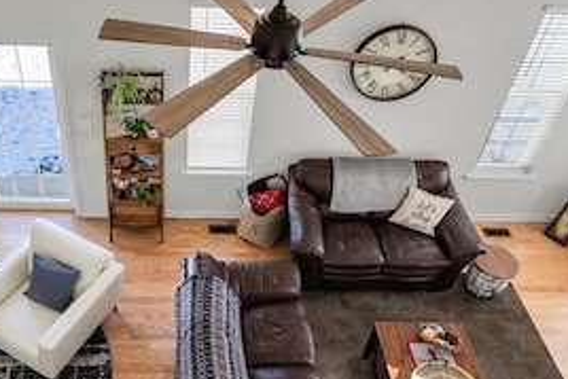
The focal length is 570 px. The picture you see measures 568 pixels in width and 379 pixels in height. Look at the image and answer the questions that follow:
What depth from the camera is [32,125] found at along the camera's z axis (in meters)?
5.40

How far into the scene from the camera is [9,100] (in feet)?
17.0

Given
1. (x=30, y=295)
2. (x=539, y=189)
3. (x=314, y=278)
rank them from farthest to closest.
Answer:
(x=539, y=189)
(x=314, y=278)
(x=30, y=295)

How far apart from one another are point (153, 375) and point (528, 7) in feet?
14.7

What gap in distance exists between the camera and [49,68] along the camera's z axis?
4.94 metres

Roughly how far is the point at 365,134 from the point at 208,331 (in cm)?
244

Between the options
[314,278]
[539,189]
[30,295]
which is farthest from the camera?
[539,189]

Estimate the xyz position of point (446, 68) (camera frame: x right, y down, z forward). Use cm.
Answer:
(65, -51, 246)

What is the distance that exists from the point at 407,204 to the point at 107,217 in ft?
10.2

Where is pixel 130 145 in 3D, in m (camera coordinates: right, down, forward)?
(-1.45, -0.42, 5.13)

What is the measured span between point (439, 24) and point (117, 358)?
4.00m

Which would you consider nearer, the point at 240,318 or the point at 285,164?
the point at 240,318

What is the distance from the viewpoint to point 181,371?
381cm

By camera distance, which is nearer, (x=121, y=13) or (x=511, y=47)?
(x=121, y=13)

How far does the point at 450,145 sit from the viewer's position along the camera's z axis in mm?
6127

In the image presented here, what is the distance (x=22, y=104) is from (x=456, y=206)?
170 inches

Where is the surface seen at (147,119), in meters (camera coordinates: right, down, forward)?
(-0.43, -0.22, 1.72)

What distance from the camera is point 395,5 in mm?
4993

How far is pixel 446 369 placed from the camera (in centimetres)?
451

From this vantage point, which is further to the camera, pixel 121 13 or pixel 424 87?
pixel 424 87

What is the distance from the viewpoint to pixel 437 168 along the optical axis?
5970mm

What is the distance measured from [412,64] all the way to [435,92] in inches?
137

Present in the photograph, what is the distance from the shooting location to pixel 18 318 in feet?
14.2
